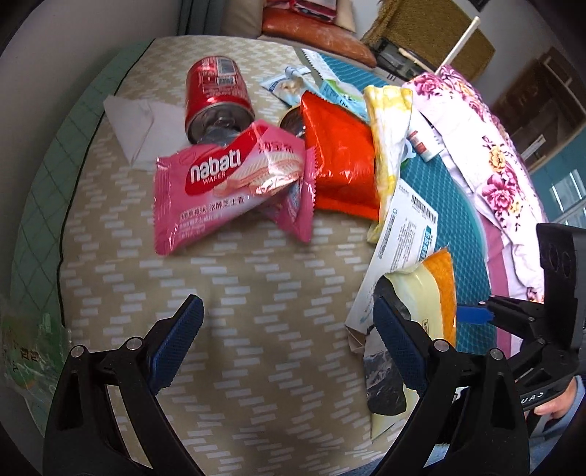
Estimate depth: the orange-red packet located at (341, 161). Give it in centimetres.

15.1 centimetres

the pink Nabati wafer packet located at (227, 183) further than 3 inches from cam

Yes

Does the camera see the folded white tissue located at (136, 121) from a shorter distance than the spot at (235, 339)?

No

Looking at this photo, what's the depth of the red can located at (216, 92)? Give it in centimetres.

13.8 centimetres

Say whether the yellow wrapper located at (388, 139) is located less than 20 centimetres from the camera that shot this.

Yes

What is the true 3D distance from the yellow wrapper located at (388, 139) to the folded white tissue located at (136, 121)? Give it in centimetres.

22.8 centimetres

